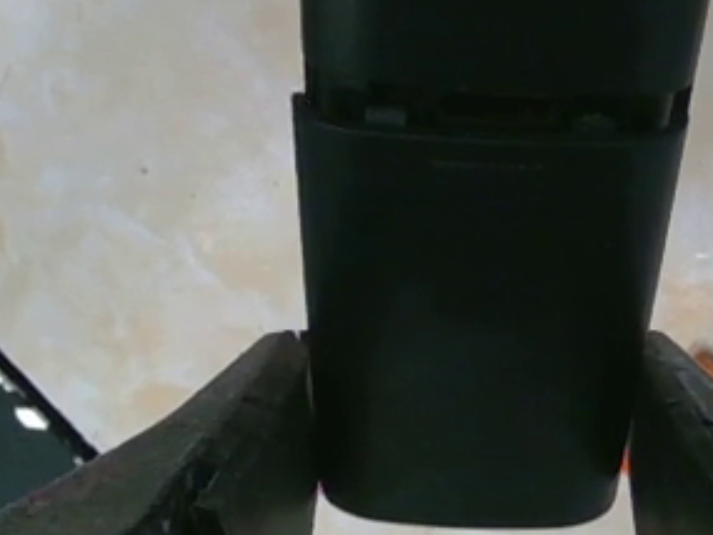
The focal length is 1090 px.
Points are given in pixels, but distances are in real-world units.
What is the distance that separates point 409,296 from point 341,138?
0.020 m

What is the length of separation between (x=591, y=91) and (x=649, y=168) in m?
0.011

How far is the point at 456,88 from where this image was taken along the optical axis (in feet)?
0.332

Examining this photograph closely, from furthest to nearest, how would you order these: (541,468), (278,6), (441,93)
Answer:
(278,6)
(541,468)
(441,93)

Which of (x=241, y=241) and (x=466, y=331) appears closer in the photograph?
(x=466, y=331)

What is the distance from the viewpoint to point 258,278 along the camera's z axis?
1.100ft

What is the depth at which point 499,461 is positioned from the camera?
0.128m

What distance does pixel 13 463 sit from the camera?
14.51 inches

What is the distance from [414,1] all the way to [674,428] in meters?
0.049

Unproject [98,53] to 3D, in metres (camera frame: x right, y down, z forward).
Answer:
(-0.074, -0.063, 0.325)

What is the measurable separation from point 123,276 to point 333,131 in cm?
24.8

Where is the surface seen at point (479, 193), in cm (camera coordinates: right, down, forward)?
(1.3, -0.7, 10.8)

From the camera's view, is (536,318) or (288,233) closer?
(536,318)

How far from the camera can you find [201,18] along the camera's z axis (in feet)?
1.035

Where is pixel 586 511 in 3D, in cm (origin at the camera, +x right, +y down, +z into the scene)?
(2.9, 3.0, 13.3)

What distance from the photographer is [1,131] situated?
338mm

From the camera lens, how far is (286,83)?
316mm

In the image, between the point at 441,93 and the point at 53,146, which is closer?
the point at 441,93

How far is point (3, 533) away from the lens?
0.084 meters

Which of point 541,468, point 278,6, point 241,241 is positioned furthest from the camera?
point 241,241

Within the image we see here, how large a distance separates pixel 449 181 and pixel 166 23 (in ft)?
0.750

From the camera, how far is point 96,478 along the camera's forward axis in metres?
0.096
